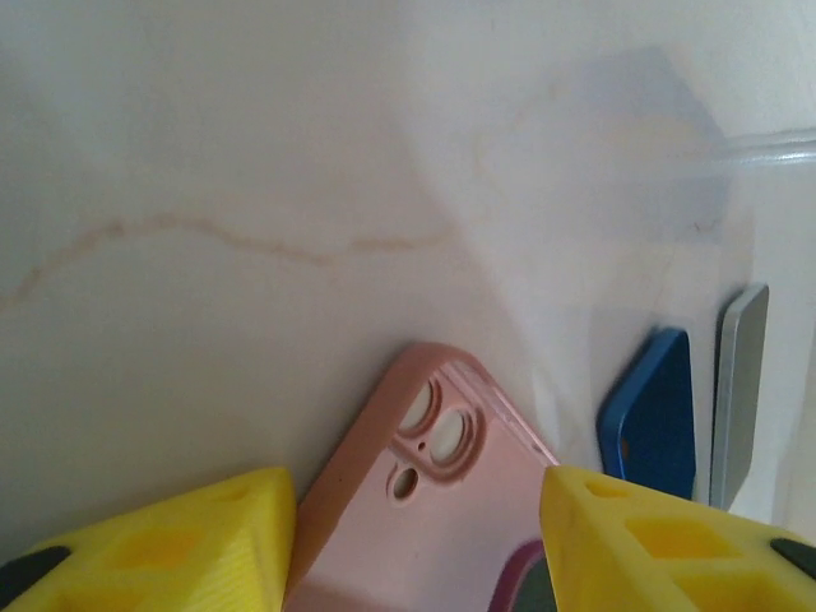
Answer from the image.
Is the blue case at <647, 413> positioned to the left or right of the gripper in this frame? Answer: Right
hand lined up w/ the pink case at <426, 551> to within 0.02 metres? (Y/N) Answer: N
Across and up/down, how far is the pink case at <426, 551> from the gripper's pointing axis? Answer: Right: 0.003 metres; down: 0.039 metres
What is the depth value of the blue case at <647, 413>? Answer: 0.203 metres
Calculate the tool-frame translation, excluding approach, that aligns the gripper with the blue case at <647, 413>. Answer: Right: 0.095 metres; down: 0.056 metres
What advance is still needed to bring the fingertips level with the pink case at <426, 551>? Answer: 0.018 metres
